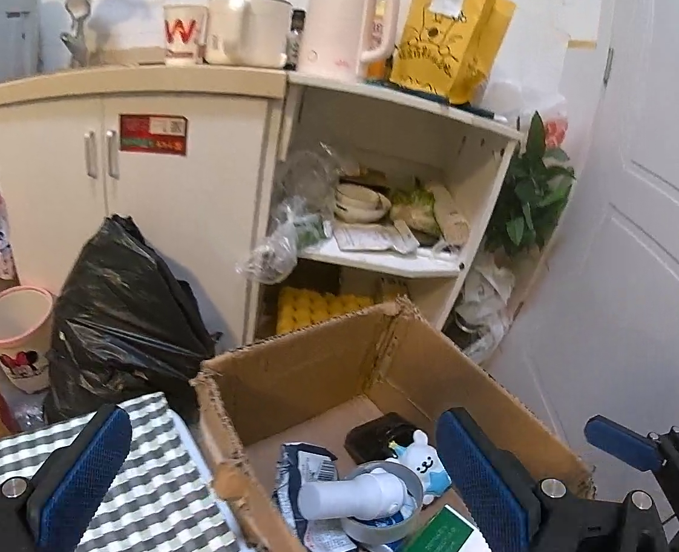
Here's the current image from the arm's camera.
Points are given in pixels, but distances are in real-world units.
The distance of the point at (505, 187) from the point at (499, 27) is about 38.8 cm.
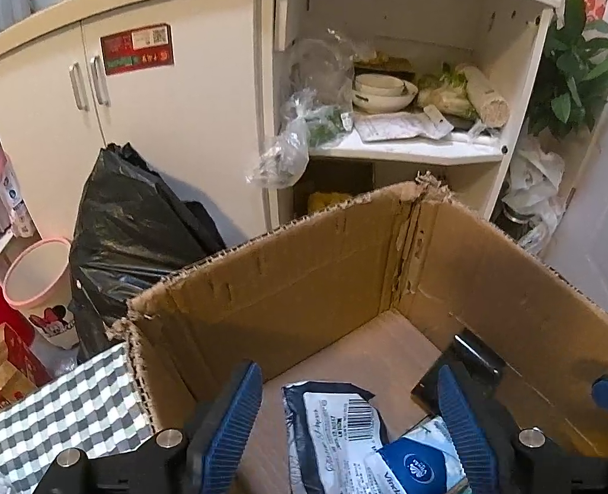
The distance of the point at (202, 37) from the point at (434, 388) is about 58.3 cm.
